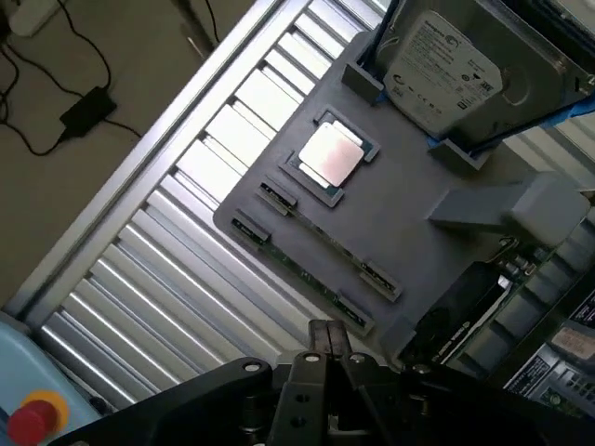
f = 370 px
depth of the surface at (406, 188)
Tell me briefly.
Looking through the camera, the surface at (406, 188) is about 31.0 cm away.
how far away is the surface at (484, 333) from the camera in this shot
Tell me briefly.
The distance between the lens and the surface at (484, 333) is 32.3 cm.
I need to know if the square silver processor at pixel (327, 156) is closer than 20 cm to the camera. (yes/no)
No.
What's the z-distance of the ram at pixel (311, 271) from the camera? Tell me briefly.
Seen from the camera, the ram at pixel (311, 271) lies at a depth of 31.6 cm.
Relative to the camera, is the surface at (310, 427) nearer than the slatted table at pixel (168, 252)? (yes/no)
Yes.
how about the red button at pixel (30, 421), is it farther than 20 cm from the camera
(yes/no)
Yes.
